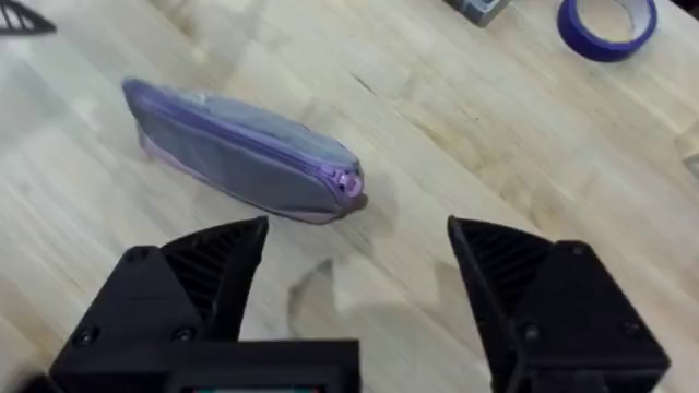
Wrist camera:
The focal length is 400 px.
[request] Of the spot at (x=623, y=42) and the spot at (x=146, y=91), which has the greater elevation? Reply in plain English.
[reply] The spot at (x=146, y=91) is higher.
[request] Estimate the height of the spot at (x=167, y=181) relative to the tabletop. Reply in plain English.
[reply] It's 0 mm up.
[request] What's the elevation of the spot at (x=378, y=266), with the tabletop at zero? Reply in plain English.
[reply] It's 0 mm up.
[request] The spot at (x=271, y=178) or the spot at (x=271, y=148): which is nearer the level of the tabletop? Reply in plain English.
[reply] The spot at (x=271, y=178) is lower.
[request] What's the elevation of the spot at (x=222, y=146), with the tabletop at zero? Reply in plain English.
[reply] It's 87 mm up.
